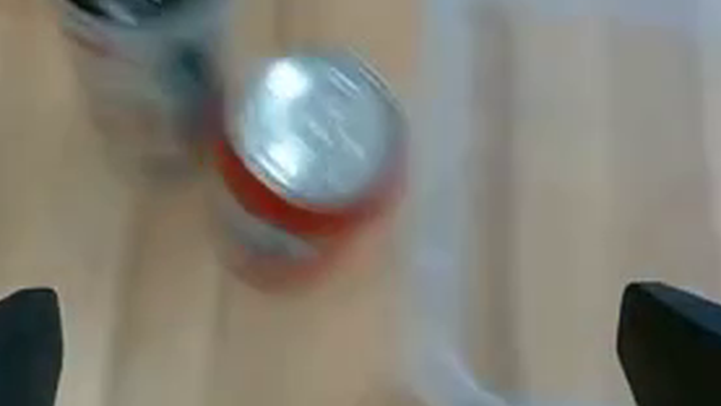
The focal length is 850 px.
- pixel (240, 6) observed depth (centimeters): 40.9
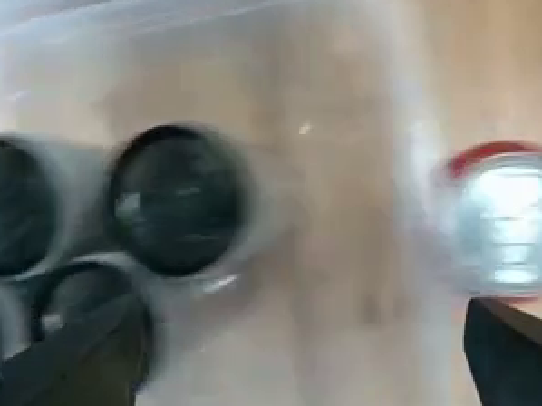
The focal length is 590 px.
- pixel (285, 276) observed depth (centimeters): 35.6
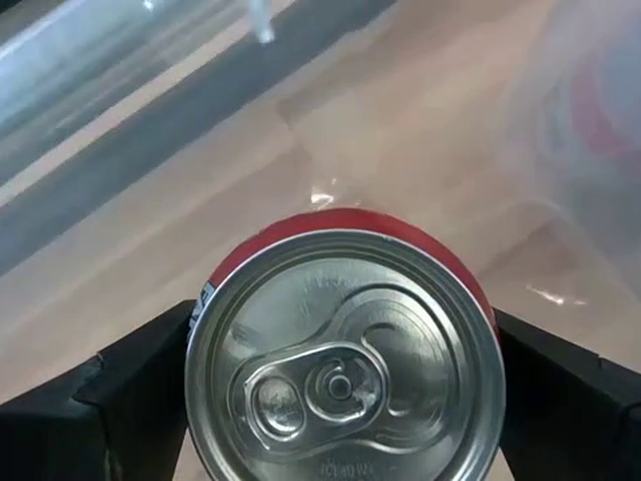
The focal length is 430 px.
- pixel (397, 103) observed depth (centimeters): 21.7
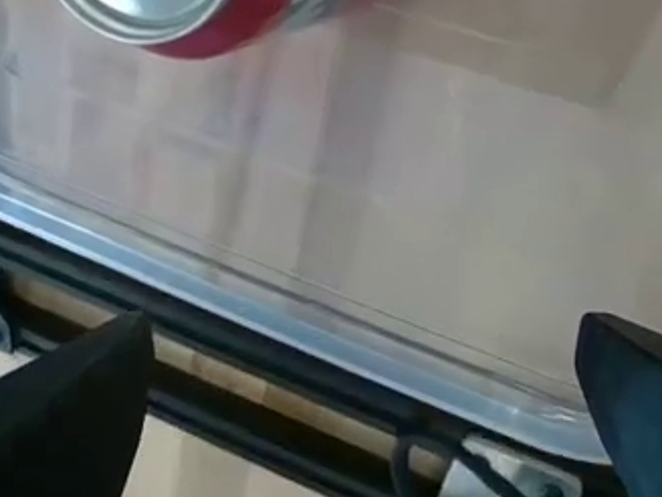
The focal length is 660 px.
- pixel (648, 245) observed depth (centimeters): 24.3
